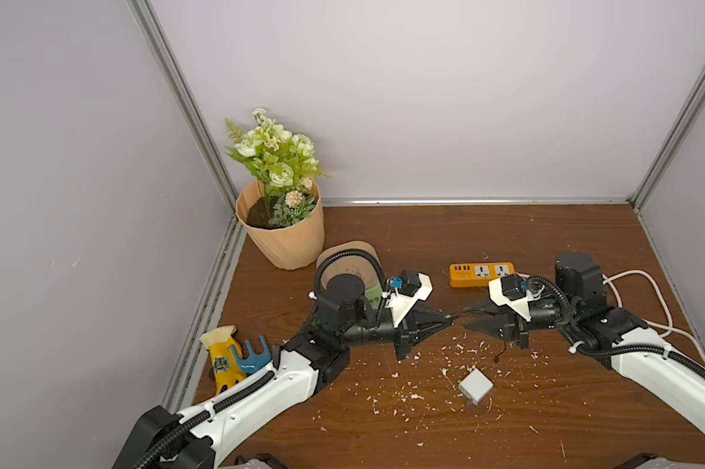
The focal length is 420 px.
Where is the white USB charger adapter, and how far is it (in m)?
(476, 386), 0.866 m
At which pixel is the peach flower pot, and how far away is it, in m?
(299, 246), 0.988 m
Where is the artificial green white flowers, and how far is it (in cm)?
(285, 166), 92.7 cm
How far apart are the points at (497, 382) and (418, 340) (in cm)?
28.7
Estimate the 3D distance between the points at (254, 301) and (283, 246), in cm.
17.2
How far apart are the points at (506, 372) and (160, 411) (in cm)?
66.5
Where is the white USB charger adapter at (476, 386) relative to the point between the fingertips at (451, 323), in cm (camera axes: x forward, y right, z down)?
14.3, 6.3, 15.8
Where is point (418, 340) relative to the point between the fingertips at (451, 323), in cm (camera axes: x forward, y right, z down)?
-1.6, -5.8, 2.5
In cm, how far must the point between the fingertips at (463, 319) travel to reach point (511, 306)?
10.7
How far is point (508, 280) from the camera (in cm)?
62.5
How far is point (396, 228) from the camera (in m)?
1.186
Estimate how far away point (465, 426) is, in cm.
84.1
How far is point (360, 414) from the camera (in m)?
0.858
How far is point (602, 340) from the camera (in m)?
0.587
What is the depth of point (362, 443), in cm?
82.1
